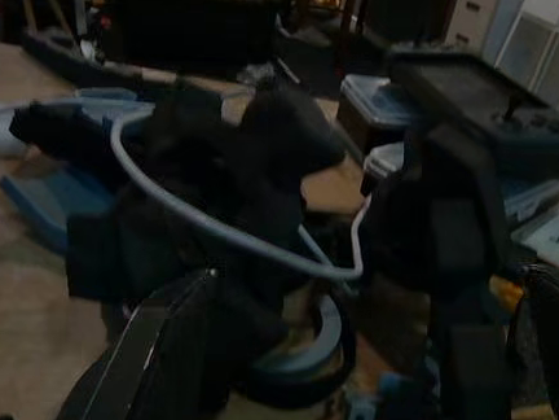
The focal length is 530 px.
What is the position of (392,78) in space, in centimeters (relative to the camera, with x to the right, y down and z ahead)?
(10.7, -12.4, 48.9)

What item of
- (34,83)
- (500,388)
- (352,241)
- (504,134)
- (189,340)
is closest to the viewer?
(189,340)

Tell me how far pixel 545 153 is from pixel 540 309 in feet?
0.916

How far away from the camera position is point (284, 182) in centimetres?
19.8

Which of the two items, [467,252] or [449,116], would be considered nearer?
[467,252]

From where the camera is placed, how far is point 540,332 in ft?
0.320

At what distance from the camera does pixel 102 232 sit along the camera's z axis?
200 mm

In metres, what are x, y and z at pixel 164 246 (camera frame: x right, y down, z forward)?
(-0.039, 0.013, 0.188)

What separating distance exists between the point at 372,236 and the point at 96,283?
13.6 centimetres

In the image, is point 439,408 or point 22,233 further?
point 22,233

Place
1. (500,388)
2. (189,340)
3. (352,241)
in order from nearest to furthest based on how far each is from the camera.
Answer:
1. (189,340)
2. (500,388)
3. (352,241)

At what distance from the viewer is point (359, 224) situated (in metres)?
0.284

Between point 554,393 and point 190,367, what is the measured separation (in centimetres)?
6.4

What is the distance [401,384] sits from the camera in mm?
219

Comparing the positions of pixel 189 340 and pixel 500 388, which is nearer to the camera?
pixel 189 340

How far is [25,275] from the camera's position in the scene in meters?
0.279

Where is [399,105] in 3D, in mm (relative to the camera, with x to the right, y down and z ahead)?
(108, -94, 468)

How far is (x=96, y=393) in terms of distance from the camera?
7.2 centimetres

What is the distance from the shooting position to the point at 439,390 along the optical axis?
0.205 meters

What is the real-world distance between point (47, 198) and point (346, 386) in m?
0.186

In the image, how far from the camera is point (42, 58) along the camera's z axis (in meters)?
0.540

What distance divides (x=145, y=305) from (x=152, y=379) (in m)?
0.018
